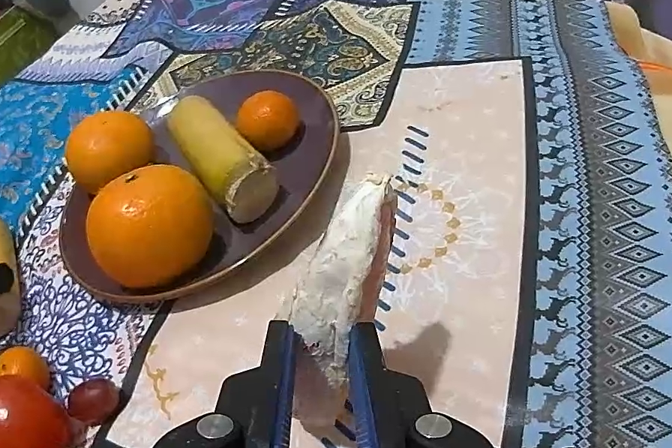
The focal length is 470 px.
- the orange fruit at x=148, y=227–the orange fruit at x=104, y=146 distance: 0.104 m
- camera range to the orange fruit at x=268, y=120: 0.264 m
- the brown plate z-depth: 0.256 m
